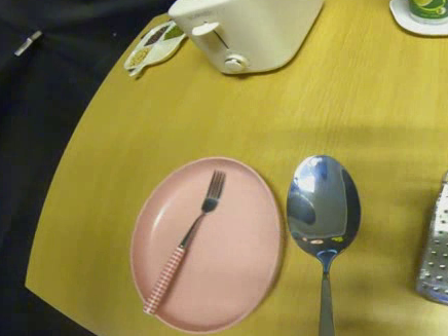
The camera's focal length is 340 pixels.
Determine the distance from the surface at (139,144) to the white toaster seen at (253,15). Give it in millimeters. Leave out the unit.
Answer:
285
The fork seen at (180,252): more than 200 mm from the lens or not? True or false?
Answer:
true
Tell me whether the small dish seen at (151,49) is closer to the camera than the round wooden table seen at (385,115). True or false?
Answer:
false
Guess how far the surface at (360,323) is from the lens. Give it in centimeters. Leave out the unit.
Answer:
24.3
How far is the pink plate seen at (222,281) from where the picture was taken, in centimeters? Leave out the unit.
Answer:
33.5
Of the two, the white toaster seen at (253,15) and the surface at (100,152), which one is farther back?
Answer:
surface at (100,152)
